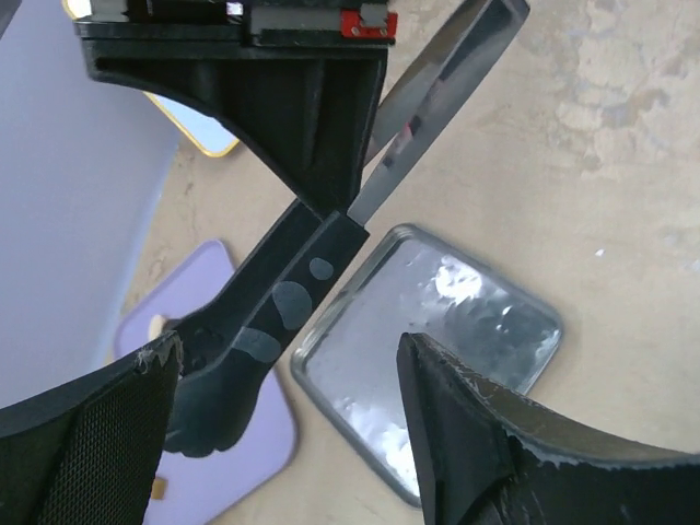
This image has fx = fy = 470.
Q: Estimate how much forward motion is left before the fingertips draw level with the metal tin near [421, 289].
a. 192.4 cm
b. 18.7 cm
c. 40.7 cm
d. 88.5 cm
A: b. 18.7 cm
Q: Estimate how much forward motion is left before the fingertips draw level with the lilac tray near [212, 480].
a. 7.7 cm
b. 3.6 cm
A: a. 7.7 cm
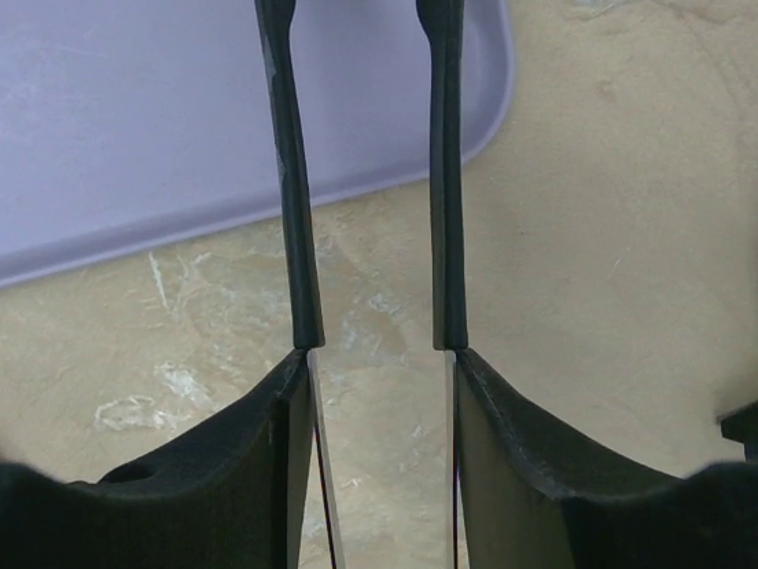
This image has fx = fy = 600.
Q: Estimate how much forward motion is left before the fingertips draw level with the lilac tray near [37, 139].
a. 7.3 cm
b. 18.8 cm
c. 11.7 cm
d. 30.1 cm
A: a. 7.3 cm
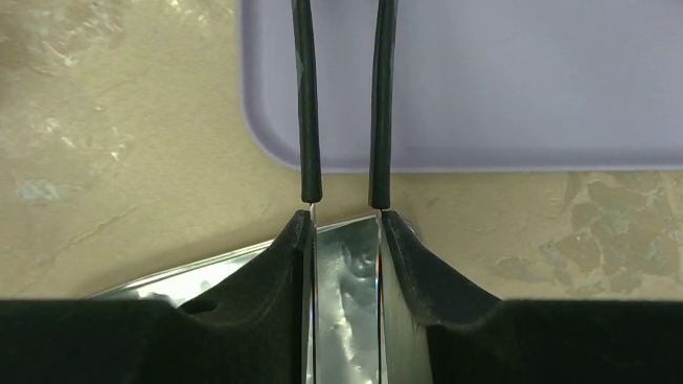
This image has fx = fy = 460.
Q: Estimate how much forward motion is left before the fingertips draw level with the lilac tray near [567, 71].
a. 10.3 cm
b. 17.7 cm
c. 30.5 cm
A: a. 10.3 cm
